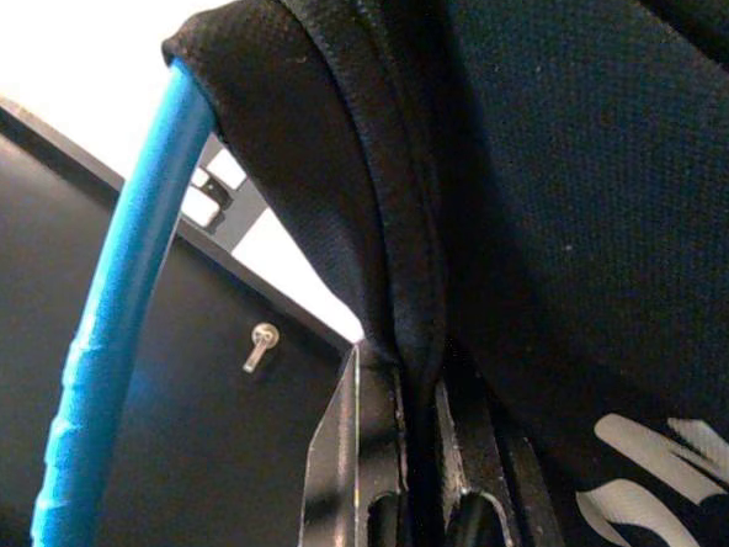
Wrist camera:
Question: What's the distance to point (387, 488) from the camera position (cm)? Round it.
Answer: Roughly 6 cm.

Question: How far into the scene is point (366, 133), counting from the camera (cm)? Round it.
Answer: Roughly 6 cm from the viewpoint.

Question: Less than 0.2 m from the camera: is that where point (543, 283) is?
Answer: Yes.

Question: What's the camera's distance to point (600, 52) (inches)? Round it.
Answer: That's 2 in.

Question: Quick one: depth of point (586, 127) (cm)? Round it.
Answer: It's 6 cm away.

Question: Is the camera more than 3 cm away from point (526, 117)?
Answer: Yes.

